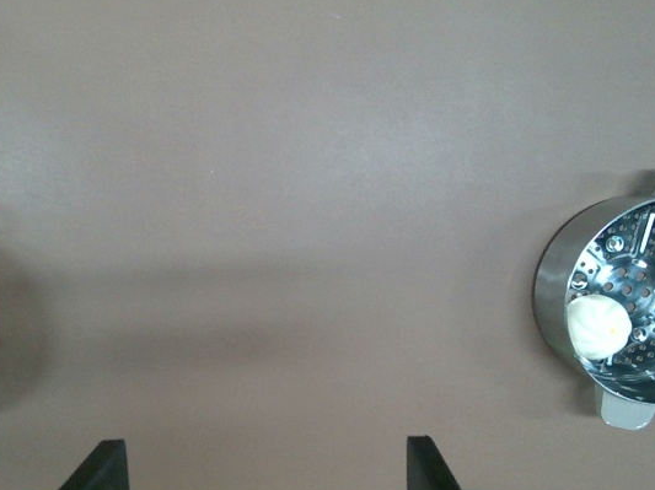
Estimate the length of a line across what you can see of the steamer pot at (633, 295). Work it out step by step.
Physical span ≈ 27.2 cm
Opposite edges: (611, 198), (611, 425)
Span in the image = 425 - 198 = 227 px
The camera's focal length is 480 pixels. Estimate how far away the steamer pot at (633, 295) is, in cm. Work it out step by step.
Distance = focal length · physical span / span in the image = 480 · 27.2 / 227 = 57.5 cm
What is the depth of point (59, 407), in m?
0.64
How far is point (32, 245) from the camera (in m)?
0.61
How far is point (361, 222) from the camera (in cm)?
59.2
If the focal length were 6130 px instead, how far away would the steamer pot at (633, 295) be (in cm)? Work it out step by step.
Distance = focal length · physical span / span in the image = 6130 · 27.2 / 227 = 734.5 cm
